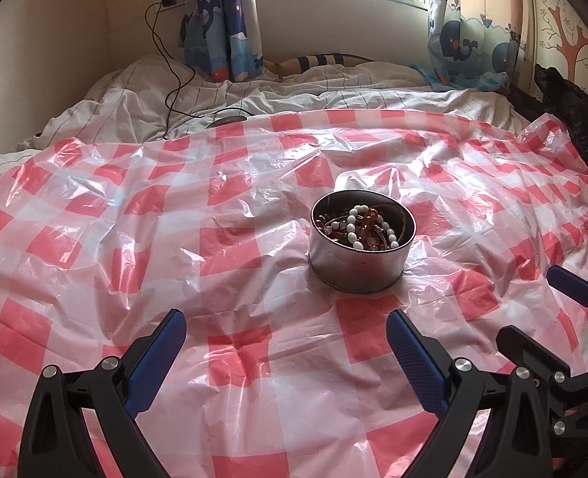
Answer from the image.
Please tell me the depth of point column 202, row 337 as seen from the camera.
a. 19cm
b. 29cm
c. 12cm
a. 19cm
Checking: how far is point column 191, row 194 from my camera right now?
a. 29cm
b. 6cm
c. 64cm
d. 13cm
a. 29cm
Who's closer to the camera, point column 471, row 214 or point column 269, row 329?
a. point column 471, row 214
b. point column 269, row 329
b. point column 269, row 329
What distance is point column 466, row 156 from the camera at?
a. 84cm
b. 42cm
b. 42cm
